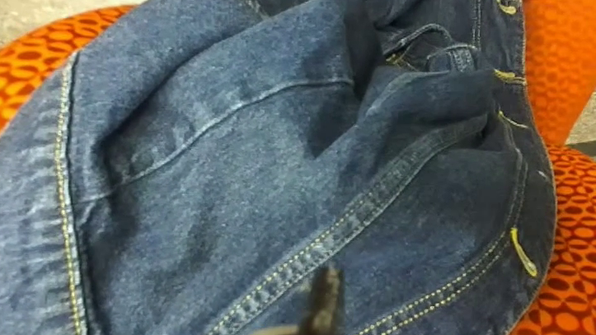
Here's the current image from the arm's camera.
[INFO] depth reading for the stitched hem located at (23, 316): 277 millimeters.
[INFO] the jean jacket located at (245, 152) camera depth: 290 millimeters.
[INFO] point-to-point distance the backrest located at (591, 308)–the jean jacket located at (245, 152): 213 millimeters.
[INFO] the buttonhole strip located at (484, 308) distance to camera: 283 millimeters.
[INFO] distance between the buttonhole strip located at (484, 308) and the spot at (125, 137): 191 millimeters.
